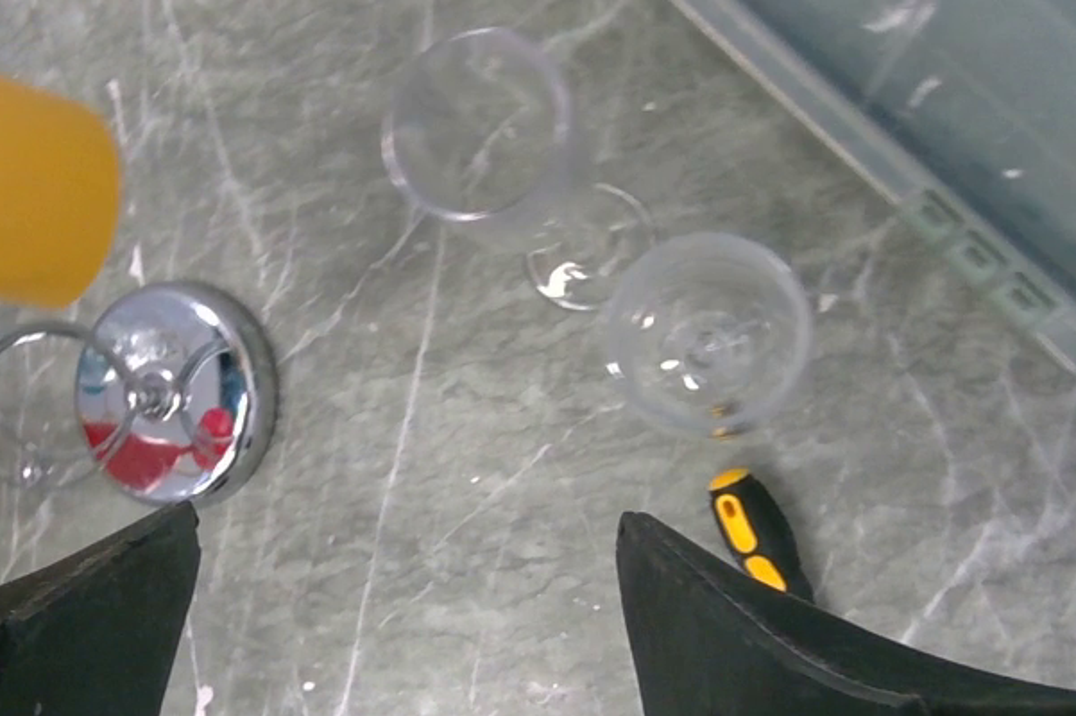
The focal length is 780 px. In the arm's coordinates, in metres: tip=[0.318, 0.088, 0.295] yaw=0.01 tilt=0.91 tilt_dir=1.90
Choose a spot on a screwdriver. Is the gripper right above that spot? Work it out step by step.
Screwdriver: pixel (749, 514)
Going straight down, the gripper lands at: (624, 449)
Gap right in the image: about 0.062 m
Gap up in the image: about -0.029 m
Image right, in the arm's axes = (cos(yaw), sin(yaw)) = (cos(0.01), sin(0.01)) = (1.000, 0.010)
Image up, in the arm's axes = (-sin(yaw), cos(yaw)) = (-0.010, 1.000)
Move = gap right * image right + gap up * image up = 0.062 * (1.000, 0.010) + (-0.029) * (-0.010, 1.000) = (0.062, -0.028) m
New position = tip + move = (0.318, 0.088) + (0.062, -0.028) = (0.380, 0.060) m
Length of the move = sqrt(0.062^2 + (-0.028)^2) = 0.068 m
Lined up (within 0.02 m)? 0.068 >= 0.02, so no
